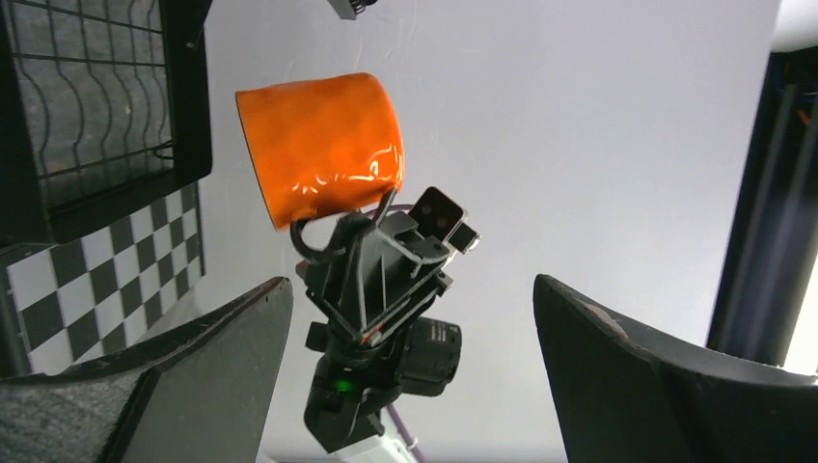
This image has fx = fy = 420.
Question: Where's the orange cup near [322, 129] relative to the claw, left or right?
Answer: left

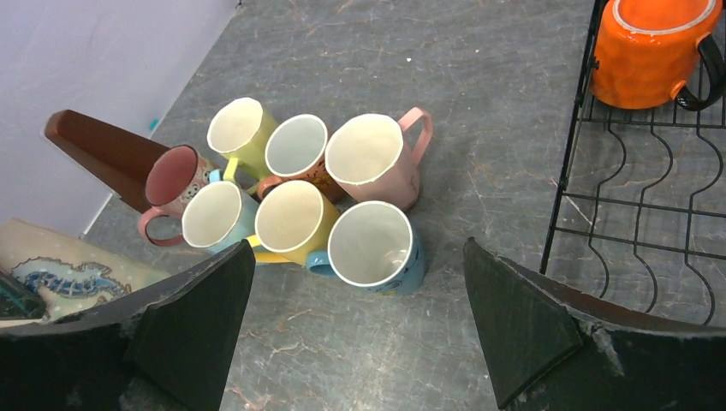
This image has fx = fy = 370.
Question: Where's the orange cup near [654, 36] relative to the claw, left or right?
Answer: right

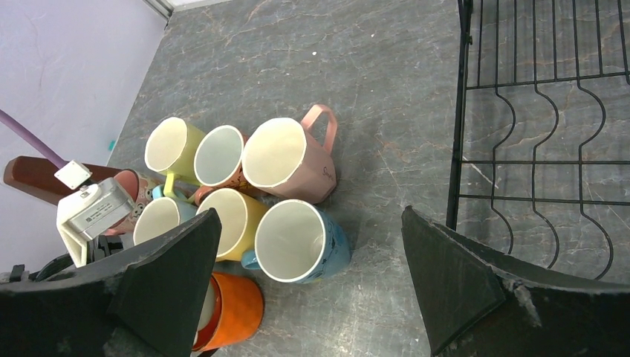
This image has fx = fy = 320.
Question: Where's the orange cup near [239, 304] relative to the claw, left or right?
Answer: left

